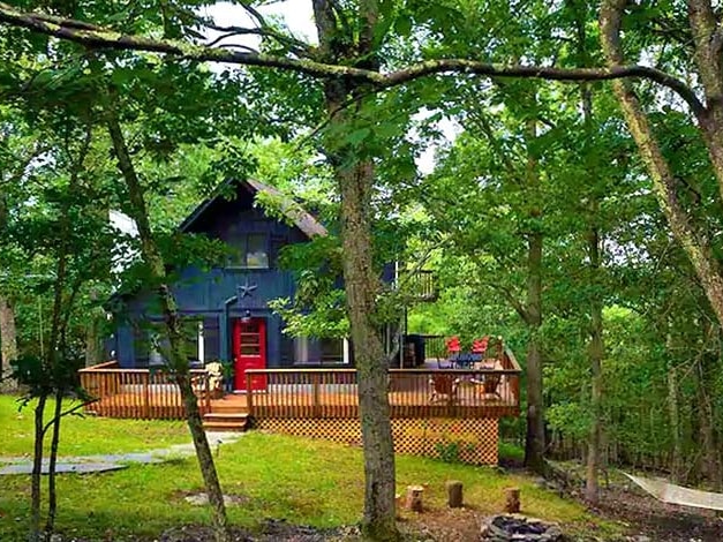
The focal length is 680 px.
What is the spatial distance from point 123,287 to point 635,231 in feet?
21.4

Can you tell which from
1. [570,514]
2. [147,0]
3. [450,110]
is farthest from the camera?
[570,514]

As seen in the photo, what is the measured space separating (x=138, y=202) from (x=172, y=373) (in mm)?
1430

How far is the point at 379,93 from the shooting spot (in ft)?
6.21

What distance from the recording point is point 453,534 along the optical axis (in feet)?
26.6

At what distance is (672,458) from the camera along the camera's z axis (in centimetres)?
1436

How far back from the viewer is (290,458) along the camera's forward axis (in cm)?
1181

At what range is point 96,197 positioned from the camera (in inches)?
175

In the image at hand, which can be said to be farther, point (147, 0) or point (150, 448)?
point (150, 448)

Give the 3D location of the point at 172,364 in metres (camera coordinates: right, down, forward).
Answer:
(-1.24, 0.62, 4.43)

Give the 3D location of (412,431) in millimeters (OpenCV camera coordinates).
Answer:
(990, 3142, 13247)

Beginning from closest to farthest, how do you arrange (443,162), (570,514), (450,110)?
1. (450,110)
2. (570,514)
3. (443,162)

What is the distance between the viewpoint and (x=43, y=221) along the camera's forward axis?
4.46 metres

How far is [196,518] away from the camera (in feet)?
24.8

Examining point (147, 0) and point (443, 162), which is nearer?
point (147, 0)

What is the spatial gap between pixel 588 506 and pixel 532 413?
2.47 m

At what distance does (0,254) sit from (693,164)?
6015 millimetres

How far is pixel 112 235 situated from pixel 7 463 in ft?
24.1

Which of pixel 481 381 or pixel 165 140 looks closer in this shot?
pixel 165 140

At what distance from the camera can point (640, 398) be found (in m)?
13.1

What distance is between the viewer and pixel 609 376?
1211 cm

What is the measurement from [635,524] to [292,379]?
274 inches

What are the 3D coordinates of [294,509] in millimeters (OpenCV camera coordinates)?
(-861, 3065, 8723)
